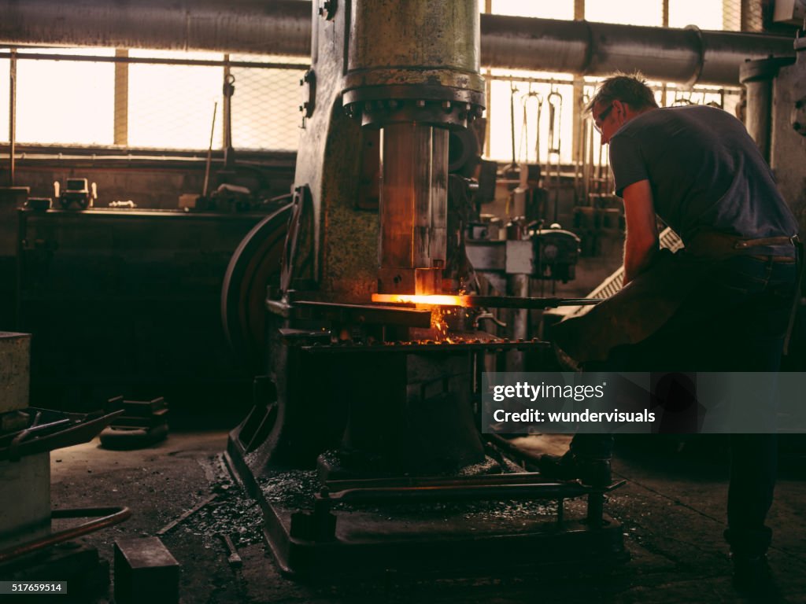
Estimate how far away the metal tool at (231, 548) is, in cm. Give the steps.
Edges: (224, 533), (237, 568)
Actual span parallel to the image plane ≈ 11.4 cm
Span in pixels = √((237 − 224)² + (568 − 533)²) = 37 px
Focal length ≈ 840 px
Distance = focal length × actual span ÷ span in pixels = 840 × 11.4 ÷ 37 = 258.8 cm
